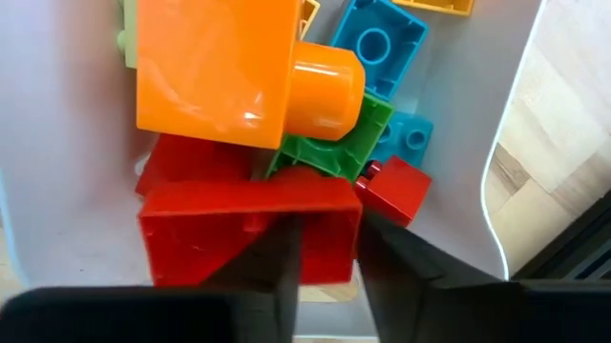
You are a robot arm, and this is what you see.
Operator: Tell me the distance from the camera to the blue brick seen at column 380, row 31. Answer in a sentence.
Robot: The blue brick seen at column 380, row 31 appears at a camera distance of 0.121 m.
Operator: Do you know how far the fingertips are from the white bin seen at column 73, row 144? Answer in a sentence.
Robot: The gap between the jaw tips and the white bin is about 0.084 m.
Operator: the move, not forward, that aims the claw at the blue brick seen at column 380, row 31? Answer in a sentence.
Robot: The alignment correction needed for the blue brick seen at column 380, row 31 in the tool frame is 0.020 m to the right and 0.064 m up.
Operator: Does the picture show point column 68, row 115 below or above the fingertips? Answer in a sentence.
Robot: In the picture, point column 68, row 115 is above the fingertips.
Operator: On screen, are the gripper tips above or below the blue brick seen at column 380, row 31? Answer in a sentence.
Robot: The gripper tips appear below the blue brick seen at column 380, row 31 in the image.
